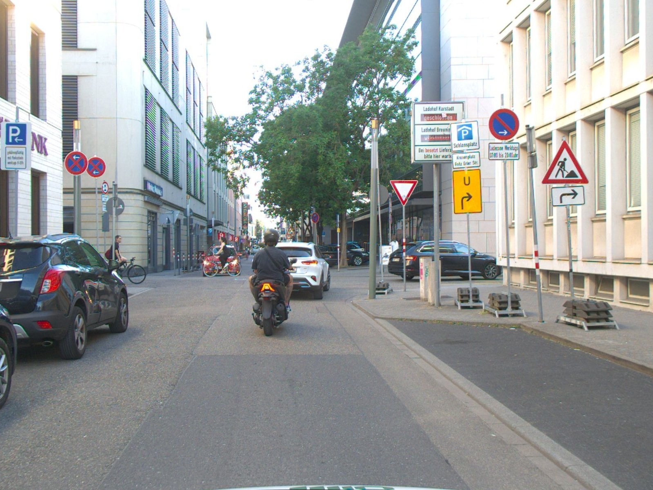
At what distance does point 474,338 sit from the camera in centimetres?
1045

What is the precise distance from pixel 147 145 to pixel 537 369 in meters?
31.6

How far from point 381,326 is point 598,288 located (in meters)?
5.59

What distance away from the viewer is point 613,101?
44.3ft

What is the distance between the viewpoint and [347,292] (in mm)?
20227

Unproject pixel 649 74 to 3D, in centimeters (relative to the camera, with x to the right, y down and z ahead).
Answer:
(593, -298, 1228)

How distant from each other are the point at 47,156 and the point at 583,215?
1524 centimetres

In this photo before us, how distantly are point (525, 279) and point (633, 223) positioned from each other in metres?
5.63

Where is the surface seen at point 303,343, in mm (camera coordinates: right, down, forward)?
(-352, 1441, 10153)

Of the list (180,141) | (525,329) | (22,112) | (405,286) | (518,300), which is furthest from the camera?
(180,141)

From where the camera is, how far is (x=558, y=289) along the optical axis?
16422mm

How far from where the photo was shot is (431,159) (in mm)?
14184

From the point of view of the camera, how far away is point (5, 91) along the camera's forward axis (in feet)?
57.6

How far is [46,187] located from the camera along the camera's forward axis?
2001 cm

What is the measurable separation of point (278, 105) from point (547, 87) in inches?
954

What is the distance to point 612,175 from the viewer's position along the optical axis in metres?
13.6

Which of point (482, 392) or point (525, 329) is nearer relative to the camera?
point (482, 392)

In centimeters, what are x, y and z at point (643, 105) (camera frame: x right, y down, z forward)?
(589, -248, 1241)

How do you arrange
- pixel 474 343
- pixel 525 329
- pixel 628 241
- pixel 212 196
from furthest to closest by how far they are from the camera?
pixel 212 196, pixel 628 241, pixel 525 329, pixel 474 343

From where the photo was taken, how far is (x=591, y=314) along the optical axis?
1055 centimetres

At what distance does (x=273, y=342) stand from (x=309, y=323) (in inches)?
95.3

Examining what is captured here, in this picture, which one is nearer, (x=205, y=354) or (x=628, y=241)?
(x=205, y=354)

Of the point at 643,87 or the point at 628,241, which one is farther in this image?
the point at 628,241
